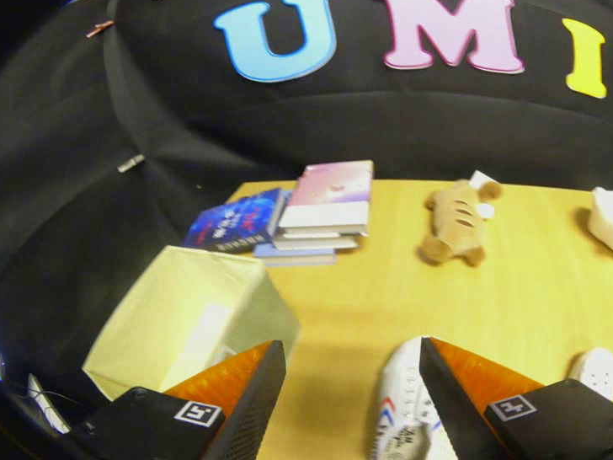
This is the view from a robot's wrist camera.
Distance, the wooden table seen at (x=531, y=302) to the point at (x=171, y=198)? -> 47.7 inches
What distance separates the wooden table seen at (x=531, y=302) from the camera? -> 12.5 inches
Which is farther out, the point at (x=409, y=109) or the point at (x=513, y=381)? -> the point at (x=409, y=109)
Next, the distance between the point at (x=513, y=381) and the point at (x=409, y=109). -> 27.9 inches
